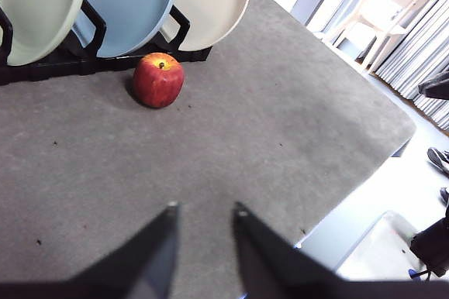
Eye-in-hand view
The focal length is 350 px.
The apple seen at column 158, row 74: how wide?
around 6.7 cm
